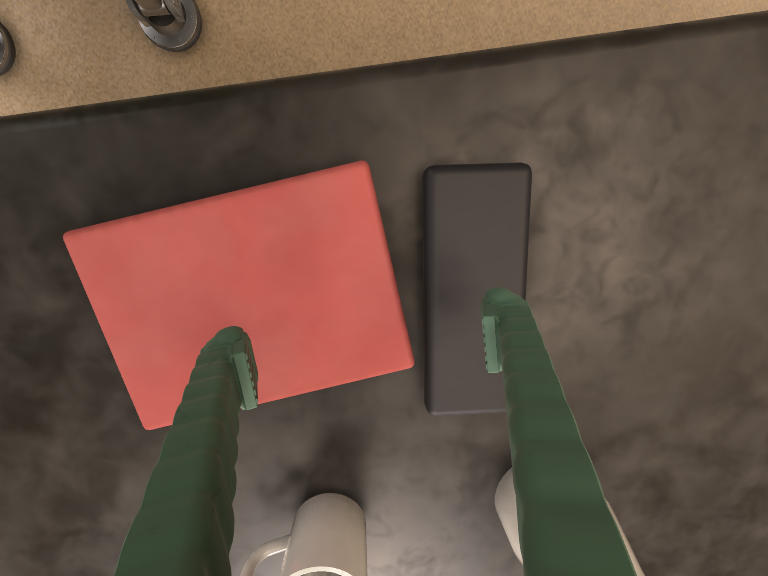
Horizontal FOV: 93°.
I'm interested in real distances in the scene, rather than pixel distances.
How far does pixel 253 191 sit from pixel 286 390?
150mm

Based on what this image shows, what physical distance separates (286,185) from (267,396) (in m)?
0.160

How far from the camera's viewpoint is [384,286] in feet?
0.885

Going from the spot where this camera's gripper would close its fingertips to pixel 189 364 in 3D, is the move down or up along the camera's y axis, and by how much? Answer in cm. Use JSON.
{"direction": "down", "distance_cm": 2.7}

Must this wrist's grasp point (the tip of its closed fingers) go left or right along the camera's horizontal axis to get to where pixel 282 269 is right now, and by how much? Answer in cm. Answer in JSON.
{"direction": "left", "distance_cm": 6.3}

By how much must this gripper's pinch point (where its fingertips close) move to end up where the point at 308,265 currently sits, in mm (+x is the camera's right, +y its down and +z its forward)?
(-45, -47, 32)

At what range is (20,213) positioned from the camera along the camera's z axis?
0.887 ft

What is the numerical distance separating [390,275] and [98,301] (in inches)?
8.29

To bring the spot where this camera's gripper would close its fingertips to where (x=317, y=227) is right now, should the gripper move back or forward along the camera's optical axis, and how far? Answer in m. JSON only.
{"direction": "forward", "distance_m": 0.027}

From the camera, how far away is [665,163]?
285mm

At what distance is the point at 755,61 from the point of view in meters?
0.272

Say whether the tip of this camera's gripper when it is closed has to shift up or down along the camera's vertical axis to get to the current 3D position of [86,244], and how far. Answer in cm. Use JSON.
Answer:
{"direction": "up", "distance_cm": 6.1}

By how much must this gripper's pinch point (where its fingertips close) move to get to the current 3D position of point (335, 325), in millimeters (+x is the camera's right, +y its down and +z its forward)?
(-27, -3, 43)

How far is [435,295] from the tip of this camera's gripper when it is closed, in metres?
0.071

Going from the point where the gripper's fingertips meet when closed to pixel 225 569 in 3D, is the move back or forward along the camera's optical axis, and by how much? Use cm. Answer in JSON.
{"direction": "back", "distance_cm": 14.1}

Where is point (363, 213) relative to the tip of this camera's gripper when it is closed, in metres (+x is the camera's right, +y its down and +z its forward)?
(-0.005, -0.083, 0.026)

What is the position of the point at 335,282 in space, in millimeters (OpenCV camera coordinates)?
(-35, -4, 267)

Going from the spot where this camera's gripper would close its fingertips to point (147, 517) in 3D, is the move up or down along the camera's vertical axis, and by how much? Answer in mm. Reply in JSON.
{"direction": "down", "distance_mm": 24}

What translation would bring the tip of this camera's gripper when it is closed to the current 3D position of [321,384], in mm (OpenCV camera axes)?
(-39, 44, 52)

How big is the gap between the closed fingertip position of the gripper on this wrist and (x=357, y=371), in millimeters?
62
